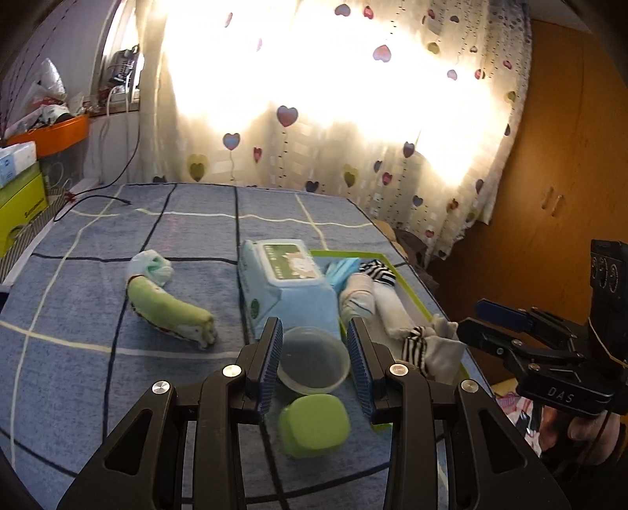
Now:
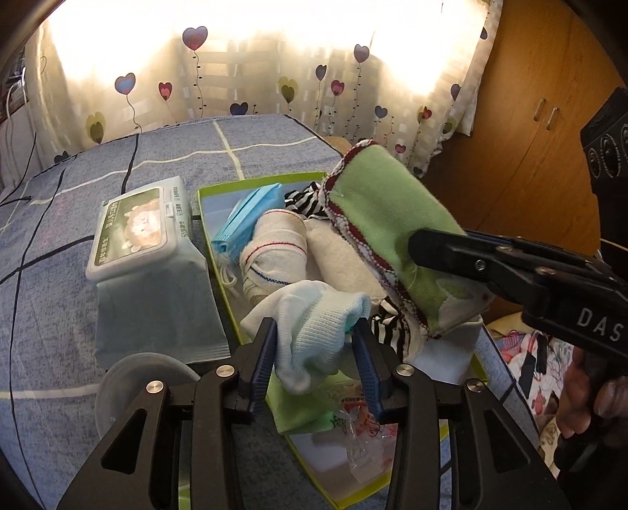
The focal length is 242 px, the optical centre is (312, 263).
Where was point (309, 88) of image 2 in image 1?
[367, 178]
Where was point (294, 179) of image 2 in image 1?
[362, 255]
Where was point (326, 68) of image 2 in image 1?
[381, 163]
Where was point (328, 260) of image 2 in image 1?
[384, 305]
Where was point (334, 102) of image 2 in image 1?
[383, 191]
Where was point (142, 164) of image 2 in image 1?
[248, 216]
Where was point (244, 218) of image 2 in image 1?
[342, 274]
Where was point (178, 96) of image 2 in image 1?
[265, 162]
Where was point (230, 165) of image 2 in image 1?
[316, 236]
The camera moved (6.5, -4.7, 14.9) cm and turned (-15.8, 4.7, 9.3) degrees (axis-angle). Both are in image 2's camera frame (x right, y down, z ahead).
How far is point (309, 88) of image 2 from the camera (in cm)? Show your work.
Same point in image 1: (367, 178)
Lens distortion: too large to triangulate
Estimated depth ≈ 49.4 cm
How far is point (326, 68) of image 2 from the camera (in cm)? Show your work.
Same point in image 1: (381, 163)
Lens distortion: too large to triangulate
Estimated depth ≈ 46.2 cm
